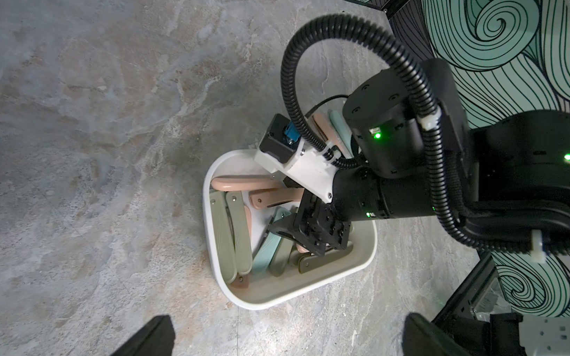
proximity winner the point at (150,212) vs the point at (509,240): the point at (509,240)
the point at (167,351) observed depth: 8.7 cm
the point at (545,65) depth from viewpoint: 53.3 cm
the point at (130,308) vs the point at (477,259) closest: the point at (130,308)
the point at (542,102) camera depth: 54.4 cm
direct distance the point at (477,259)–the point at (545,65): 45.0 cm
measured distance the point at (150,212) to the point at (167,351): 20.7 cm
